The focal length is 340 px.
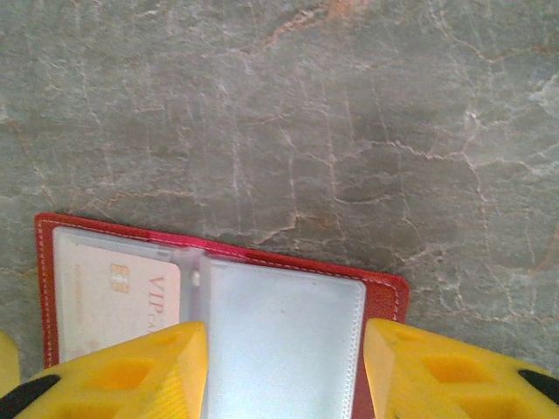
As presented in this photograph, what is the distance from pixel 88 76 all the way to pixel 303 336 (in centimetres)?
13.3

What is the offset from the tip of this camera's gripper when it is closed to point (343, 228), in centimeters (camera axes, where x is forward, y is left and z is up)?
(2.6, -2.1, 2.8)

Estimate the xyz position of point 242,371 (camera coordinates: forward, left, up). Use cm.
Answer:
(13.8, 1.7, -6.7)

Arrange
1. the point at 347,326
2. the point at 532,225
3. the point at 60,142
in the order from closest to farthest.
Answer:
the point at 532,225
the point at 347,326
the point at 60,142

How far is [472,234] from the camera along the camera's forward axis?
108mm

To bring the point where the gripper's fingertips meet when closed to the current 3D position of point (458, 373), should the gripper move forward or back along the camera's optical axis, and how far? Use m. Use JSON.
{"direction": "back", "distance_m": 0.022}

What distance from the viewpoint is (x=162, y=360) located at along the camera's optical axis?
0.070 meters

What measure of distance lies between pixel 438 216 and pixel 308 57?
6.7 cm

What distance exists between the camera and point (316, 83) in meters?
0.113

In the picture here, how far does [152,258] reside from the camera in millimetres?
143

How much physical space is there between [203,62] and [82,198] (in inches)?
3.18

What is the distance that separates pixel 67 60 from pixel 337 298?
14.3 centimetres

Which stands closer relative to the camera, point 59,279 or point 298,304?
point 298,304

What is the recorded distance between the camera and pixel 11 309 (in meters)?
0.174

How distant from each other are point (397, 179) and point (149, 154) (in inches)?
3.71

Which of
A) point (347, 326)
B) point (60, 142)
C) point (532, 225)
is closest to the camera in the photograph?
point (532, 225)

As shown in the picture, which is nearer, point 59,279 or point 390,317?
point 390,317

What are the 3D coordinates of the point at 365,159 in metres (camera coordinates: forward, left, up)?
(0.113, -0.027, 0.016)

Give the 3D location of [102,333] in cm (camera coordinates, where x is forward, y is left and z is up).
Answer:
(15.8, 8.4, -5.9)

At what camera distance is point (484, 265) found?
0.356ft

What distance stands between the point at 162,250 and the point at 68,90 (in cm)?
7.7

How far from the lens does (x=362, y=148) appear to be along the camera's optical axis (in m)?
0.112

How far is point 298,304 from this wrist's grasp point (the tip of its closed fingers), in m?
0.035

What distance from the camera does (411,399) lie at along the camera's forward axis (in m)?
0.061

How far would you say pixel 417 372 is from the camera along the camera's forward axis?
0.210 feet

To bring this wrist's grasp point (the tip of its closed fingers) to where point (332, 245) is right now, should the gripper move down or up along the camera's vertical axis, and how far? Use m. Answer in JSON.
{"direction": "up", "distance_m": 0.021}

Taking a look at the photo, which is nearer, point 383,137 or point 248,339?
point 383,137
